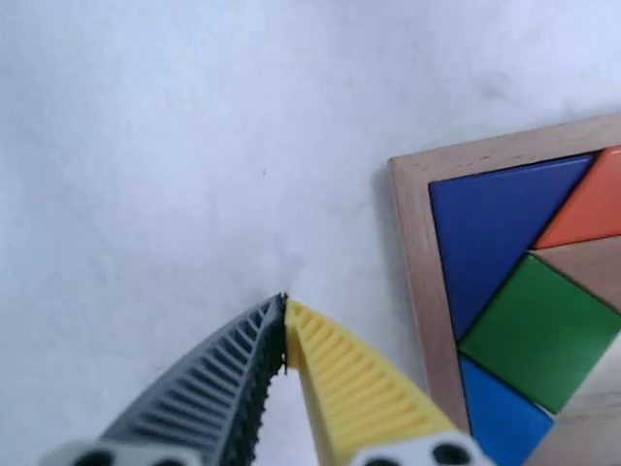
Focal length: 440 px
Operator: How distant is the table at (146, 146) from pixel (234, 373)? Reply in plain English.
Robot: About 86 millimeters apart.
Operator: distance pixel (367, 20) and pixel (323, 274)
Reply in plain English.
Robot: It comes to 82 millimeters.
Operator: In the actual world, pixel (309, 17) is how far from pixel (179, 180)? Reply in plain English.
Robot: They're about 67 millimeters apart.
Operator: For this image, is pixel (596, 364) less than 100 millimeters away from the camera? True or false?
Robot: false
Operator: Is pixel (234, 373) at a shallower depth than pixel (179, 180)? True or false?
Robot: true
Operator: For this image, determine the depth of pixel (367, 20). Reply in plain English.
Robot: It's 139 millimeters away.
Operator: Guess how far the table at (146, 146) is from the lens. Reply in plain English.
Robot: It's about 145 millimeters away.
